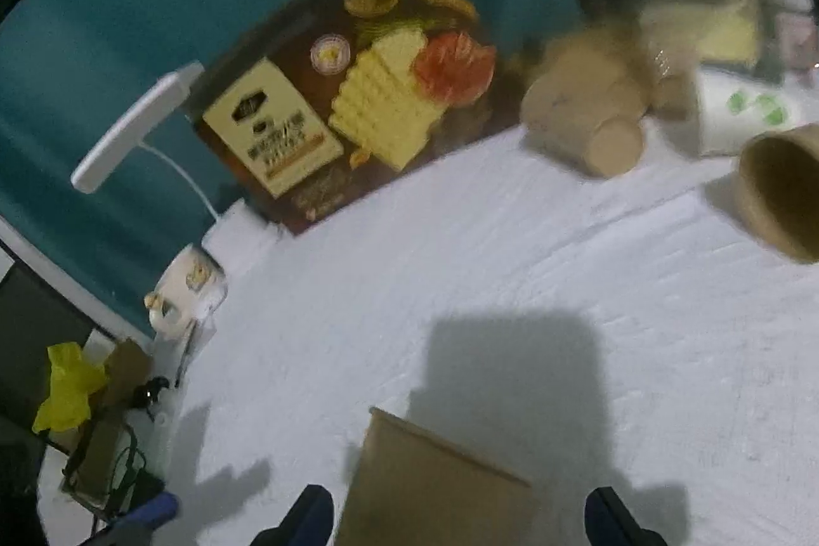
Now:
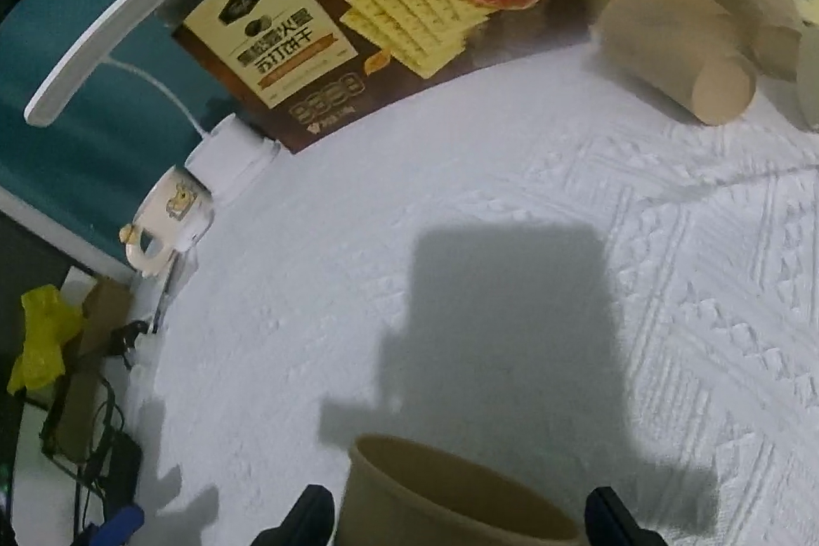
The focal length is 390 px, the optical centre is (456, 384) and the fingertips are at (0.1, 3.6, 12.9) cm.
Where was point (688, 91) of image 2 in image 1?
[585, 151]
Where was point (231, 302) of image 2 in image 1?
[246, 358]
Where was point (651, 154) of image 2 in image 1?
[563, 208]
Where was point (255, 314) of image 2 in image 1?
[267, 366]
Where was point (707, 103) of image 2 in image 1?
[602, 159]
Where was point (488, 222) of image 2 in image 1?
[443, 278]
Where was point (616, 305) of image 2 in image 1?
[528, 322]
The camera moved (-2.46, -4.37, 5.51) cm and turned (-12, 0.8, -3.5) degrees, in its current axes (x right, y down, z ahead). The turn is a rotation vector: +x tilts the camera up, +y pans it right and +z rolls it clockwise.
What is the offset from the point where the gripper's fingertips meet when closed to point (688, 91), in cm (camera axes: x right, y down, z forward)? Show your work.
Match in image 1: (585, 151)
Lens distortion: too large to triangulate
Depth ≈ 13.3 cm
Right of the camera ≈ 12.2 cm
Down from the camera ≈ -15.5 cm
Offset = (right, down, depth) - fingertips = (12.2, -15.5, 13.3) - (0.1, 3.6, 12.9) = (12.1, -19.1, 0.4) cm
Between the fingers? no
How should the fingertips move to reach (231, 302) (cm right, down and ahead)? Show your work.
Match in image 1: (246, 358)
Lens distortion: too large to triangulate
Depth ≈ 27.7 cm
Right of the camera ≈ -18.5 cm
Down from the camera ≈ -6.7 cm
Offset = (right, down, depth) - fingertips = (-18.5, -6.7, 27.7) - (0.1, 3.6, 12.9) = (-18.6, -10.3, 14.8) cm
Between the fingers? no
